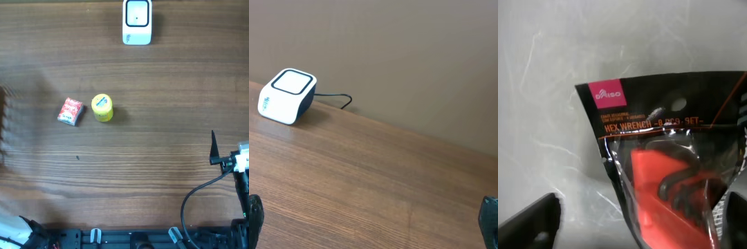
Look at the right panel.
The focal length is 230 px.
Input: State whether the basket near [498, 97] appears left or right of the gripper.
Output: With respect to the fingers, the basket near [498, 97] is located on the left.
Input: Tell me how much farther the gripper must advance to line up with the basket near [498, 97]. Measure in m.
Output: Depth-wise, along the approach, the basket near [498, 97] lies in front of the fingers by 0.038 metres.
